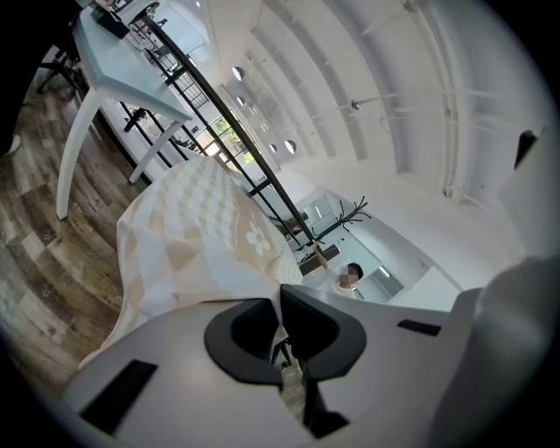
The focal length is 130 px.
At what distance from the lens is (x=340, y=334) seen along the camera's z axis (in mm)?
46

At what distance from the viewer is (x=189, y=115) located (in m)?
0.672

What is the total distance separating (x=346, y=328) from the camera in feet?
0.161

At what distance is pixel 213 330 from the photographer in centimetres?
5.0

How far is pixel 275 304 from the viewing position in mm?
92

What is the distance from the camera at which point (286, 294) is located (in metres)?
0.093
